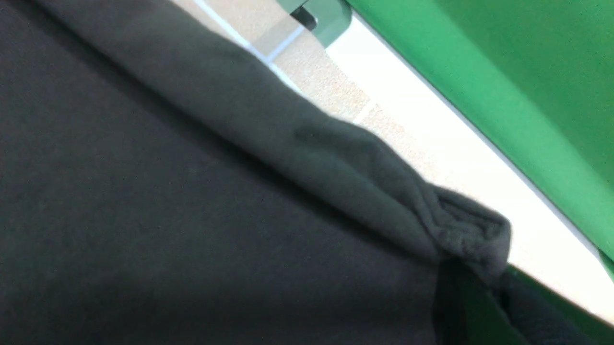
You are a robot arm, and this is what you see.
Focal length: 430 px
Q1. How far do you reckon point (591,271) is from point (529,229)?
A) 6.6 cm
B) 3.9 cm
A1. B) 3.9 cm

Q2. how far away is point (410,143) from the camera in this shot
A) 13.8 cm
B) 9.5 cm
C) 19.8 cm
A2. C) 19.8 cm

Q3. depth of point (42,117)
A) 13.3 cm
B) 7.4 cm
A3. A) 13.3 cm

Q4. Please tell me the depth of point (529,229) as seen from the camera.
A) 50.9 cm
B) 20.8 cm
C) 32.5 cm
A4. B) 20.8 cm

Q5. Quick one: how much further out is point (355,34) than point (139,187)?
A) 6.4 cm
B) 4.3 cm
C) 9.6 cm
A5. A) 6.4 cm

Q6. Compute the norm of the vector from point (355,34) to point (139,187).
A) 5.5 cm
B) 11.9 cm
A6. B) 11.9 cm

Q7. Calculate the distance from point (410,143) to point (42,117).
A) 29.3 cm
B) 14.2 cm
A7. B) 14.2 cm

